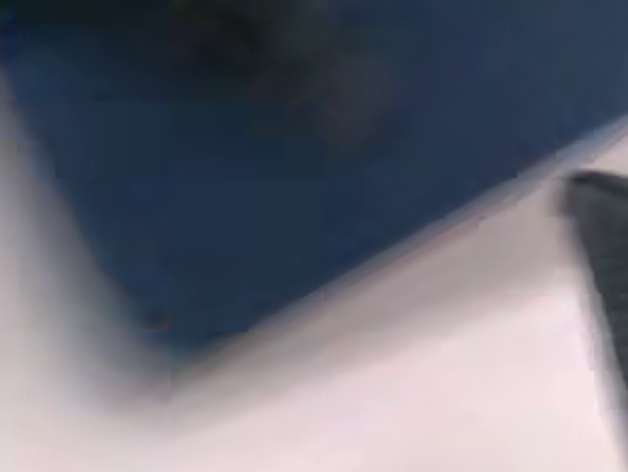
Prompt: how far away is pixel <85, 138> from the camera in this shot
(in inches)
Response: It's 6.5 in away.

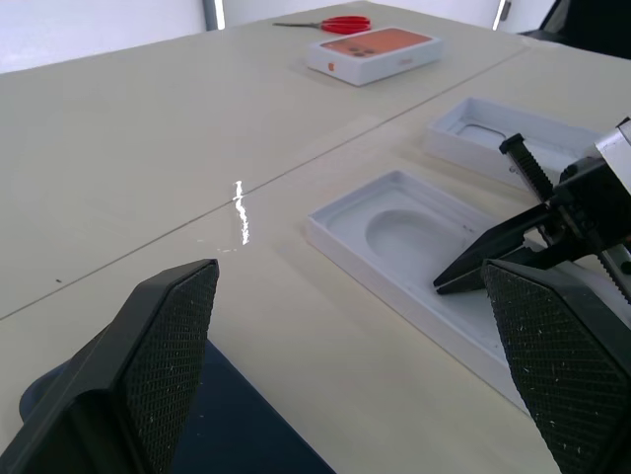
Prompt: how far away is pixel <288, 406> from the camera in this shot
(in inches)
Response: It's 6.9 in away.

